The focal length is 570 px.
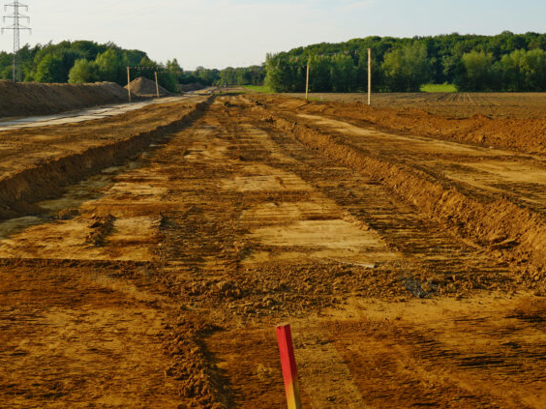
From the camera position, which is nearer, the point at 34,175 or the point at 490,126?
the point at 34,175

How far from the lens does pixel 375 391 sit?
14.0 feet

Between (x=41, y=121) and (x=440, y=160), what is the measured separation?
25.4 meters

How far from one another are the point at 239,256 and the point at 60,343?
9.73 feet

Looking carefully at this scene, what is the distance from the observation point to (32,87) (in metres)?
49.1

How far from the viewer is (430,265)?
7.23 metres

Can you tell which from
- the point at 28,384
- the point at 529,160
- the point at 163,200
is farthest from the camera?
the point at 529,160

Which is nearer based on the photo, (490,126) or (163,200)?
(163,200)

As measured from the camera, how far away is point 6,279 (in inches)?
249

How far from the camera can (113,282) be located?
636 centimetres

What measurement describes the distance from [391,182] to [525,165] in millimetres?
4727

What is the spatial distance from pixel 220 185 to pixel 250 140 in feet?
34.5

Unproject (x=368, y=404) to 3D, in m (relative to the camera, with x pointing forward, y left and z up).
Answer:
(4.08, -0.64, -1.36)

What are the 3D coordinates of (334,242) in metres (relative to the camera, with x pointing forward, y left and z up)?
(8.16, -0.85, -0.52)

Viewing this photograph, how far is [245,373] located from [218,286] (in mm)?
1853

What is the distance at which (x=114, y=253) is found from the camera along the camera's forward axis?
24.4 feet

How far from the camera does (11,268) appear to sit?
6.72 m

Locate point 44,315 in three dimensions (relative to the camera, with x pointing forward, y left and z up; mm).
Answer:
(5394, 2199, -1064)

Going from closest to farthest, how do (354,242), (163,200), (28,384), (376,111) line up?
1. (28,384)
2. (354,242)
3. (163,200)
4. (376,111)

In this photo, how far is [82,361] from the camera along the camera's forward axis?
4.51 meters

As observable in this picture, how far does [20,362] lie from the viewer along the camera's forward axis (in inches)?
175

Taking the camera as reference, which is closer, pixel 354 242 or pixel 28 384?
pixel 28 384

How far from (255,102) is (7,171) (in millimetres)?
50138
